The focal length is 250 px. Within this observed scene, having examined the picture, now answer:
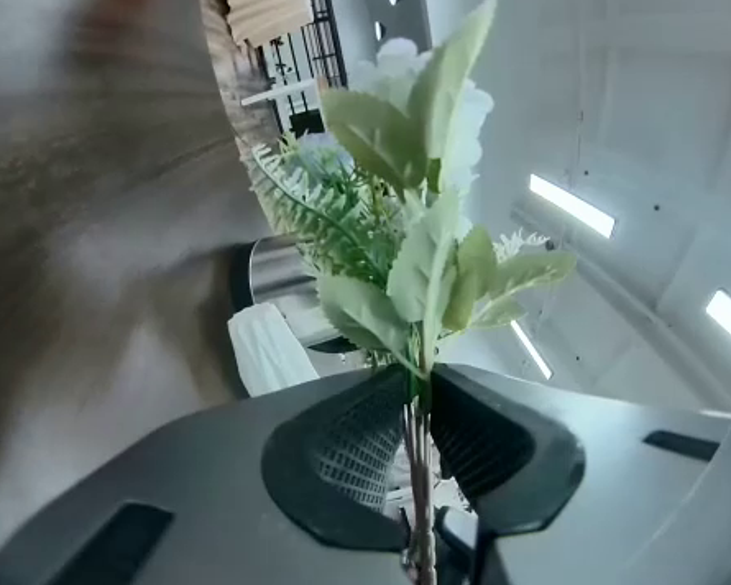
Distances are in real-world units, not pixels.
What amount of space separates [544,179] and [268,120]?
2933mm

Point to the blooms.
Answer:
(409, 216)

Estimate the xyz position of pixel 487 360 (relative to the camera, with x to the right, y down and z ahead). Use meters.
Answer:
(2.350, 1.436, 4.577)

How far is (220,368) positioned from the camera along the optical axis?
0.726ft

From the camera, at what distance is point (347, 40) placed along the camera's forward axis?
4.531m

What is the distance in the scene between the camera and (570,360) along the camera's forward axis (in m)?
3.009

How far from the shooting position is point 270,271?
267 millimetres

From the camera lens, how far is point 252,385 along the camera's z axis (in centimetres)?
22.8

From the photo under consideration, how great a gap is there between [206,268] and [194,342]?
74mm

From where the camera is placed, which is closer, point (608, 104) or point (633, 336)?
point (608, 104)

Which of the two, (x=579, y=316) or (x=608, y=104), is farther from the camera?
(x=579, y=316)

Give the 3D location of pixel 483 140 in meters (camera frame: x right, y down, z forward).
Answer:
(1.597, -2.083, 2.742)

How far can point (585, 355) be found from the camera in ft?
8.794

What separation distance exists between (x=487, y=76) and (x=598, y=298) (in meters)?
3.185

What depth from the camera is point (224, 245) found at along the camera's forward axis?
267 millimetres

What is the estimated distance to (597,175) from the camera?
5.890 feet

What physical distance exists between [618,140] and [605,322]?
2163 mm

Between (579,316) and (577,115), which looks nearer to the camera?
(577,115)
